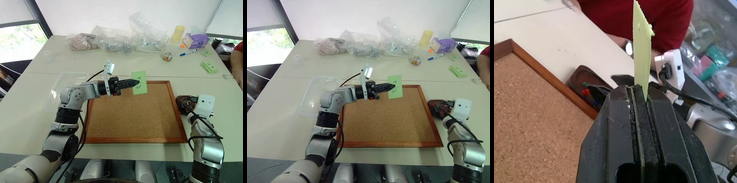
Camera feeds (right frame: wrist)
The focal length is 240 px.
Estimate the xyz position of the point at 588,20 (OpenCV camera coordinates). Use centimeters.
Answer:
(-8.3, -22.1, 71.0)

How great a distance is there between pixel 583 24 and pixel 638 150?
0.612 m

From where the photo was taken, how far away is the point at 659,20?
2.558 ft

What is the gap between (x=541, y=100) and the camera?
0.269 meters

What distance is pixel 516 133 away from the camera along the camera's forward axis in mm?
214

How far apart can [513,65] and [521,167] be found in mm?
130

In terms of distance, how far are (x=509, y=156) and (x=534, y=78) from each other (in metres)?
0.117

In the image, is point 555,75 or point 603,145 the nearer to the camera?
point 603,145

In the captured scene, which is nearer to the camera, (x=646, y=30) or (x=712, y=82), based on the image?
(x=646, y=30)

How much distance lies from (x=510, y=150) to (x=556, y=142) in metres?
0.052

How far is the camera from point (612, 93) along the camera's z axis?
8.3 cm

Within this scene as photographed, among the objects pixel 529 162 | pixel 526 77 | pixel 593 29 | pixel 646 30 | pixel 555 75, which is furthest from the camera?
pixel 593 29

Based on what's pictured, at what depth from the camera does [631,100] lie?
0.079 m

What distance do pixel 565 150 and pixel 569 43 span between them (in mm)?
270

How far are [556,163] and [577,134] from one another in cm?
5.5

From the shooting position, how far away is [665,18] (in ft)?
2.544

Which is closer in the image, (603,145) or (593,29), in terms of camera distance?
(603,145)

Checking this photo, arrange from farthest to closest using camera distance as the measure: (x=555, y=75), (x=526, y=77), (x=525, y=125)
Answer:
(x=555, y=75)
(x=526, y=77)
(x=525, y=125)

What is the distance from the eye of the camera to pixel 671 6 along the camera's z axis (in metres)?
0.753

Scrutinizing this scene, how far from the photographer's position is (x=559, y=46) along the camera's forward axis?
418 millimetres

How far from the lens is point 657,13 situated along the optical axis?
0.763 m

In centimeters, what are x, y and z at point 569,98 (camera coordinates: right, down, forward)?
(-6.1, 0.9, 31.2)

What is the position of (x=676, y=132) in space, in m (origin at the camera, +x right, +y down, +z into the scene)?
(0.017, 0.012, 0.067)
